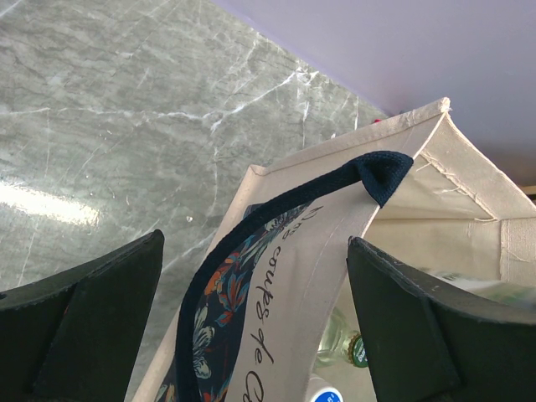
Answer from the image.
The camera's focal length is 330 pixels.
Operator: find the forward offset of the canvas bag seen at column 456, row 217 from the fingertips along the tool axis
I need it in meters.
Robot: around 0.092 m
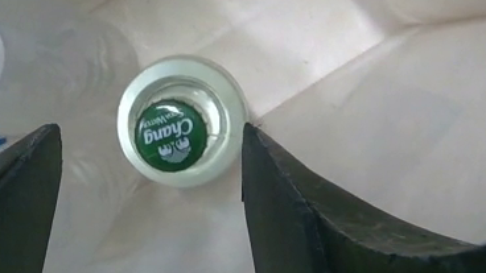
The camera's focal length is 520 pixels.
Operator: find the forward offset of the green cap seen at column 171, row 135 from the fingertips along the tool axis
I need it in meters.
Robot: around 0.023 m
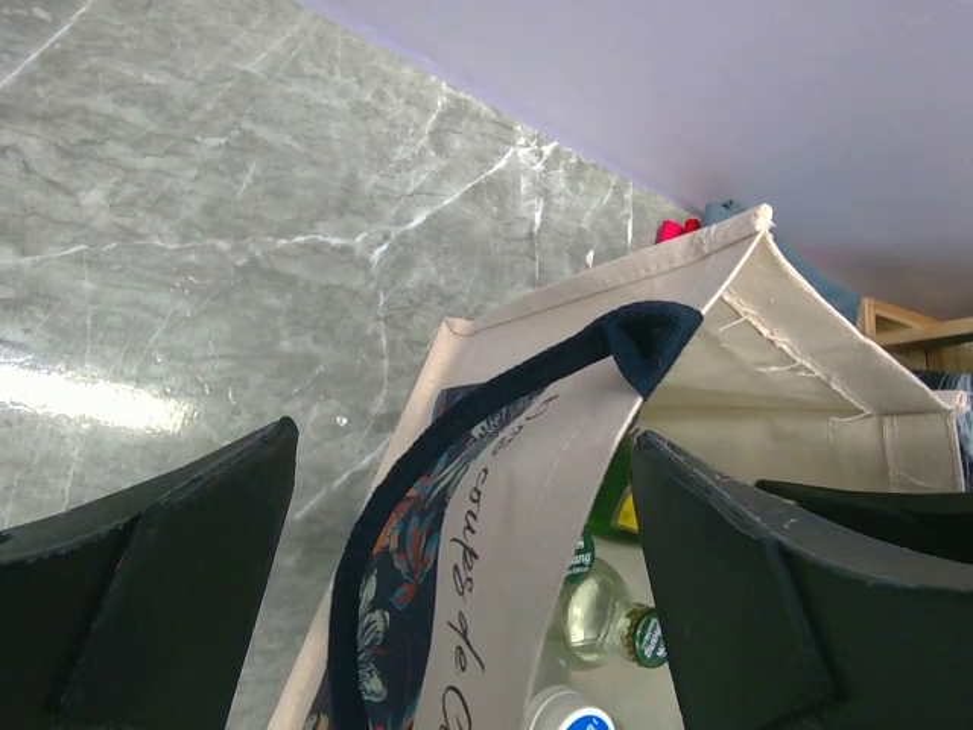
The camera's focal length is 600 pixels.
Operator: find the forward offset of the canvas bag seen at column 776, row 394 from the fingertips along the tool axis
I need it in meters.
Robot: around 0.100 m
